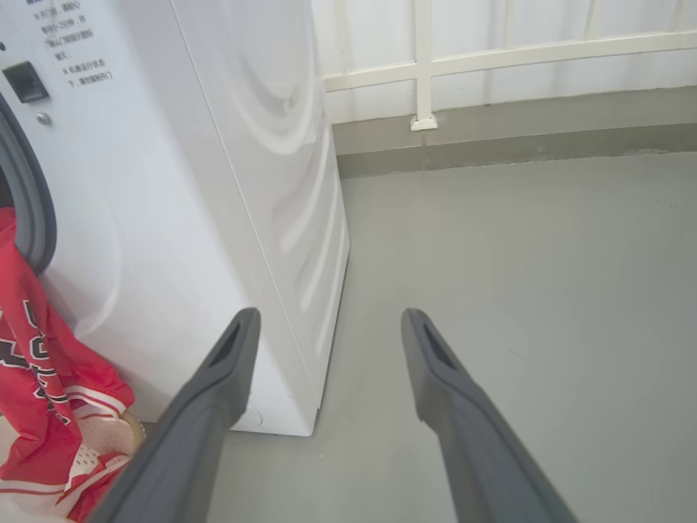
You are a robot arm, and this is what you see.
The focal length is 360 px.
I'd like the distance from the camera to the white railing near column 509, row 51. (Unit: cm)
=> About 83.7 cm.
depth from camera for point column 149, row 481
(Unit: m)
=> It's about 0.052 m away.
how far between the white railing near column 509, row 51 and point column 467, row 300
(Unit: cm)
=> Roughly 62.7 cm in a straight line.
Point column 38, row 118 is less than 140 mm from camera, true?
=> No.
